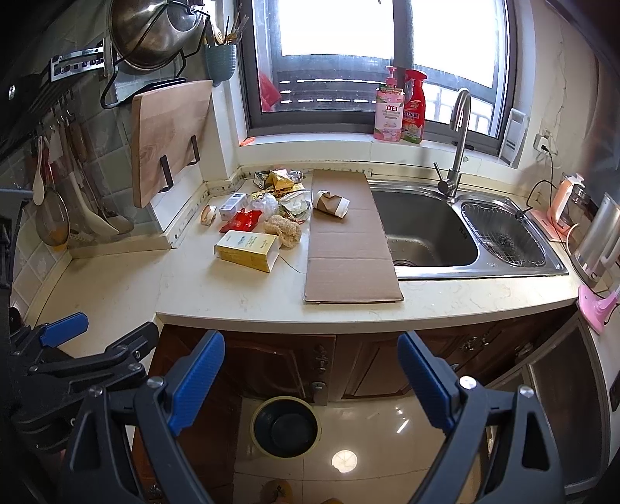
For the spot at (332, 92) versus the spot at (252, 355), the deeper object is the spot at (332, 92).
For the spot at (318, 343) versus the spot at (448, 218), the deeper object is the spot at (448, 218).
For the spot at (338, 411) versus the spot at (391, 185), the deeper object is the spot at (338, 411).
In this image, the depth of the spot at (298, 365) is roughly 20.1 inches.
